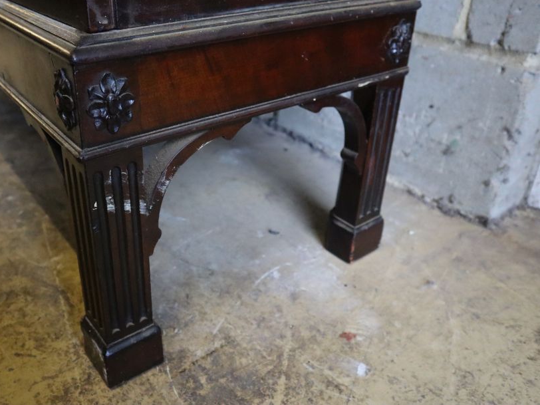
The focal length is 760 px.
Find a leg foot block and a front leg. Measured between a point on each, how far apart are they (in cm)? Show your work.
Leg foot block: pixel (124, 353), depth ≈ 92.7 cm
Front leg: pixel (123, 248), depth ≈ 87.7 cm
Difference across the image ≈ 13.2 cm
Depth difference = 92.7 - 87.7 = 5.0 cm
Total distance = √(difference across the image² + depth difference²) = √(13.2² + 5.0²) = 14.1 cm
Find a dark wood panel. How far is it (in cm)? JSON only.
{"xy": [237, 74], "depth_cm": 84.8}
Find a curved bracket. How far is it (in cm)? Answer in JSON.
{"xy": [171, 167], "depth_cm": 86.4}
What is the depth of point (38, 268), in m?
1.146
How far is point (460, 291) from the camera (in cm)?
109.1
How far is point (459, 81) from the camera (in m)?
1.211
